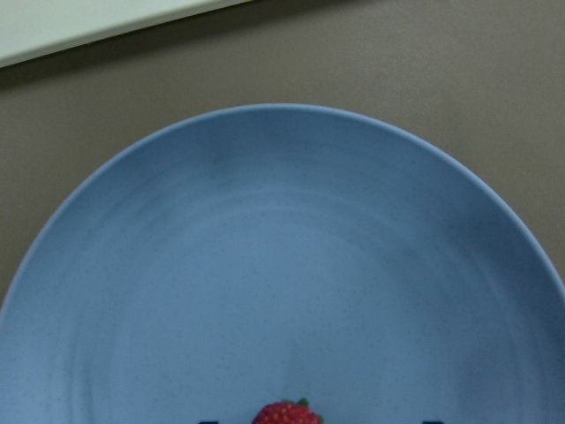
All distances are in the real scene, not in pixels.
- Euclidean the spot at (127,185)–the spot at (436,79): 6 inches
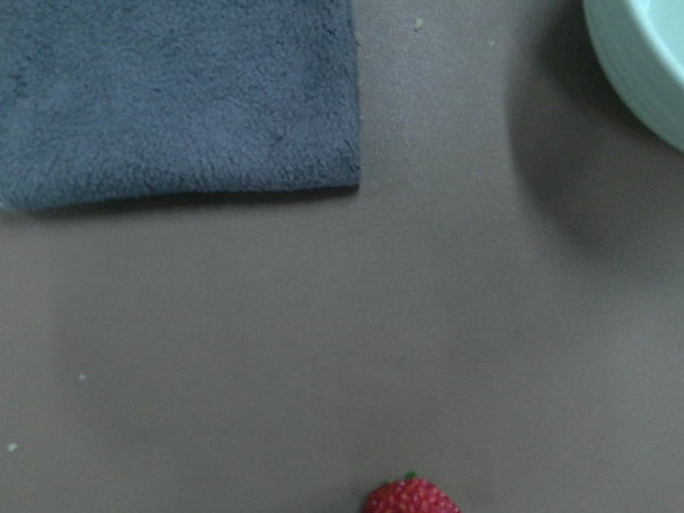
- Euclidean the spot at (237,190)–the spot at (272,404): 3 inches
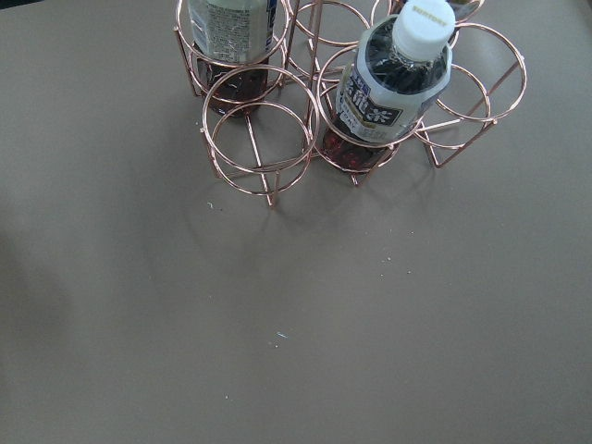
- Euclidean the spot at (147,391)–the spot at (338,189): 10 inches
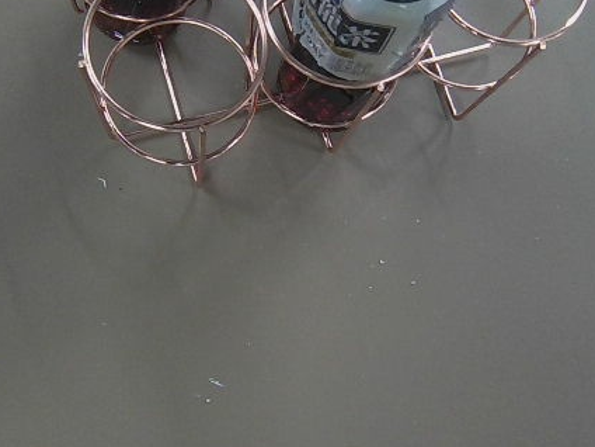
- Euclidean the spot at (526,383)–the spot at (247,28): 11 inches
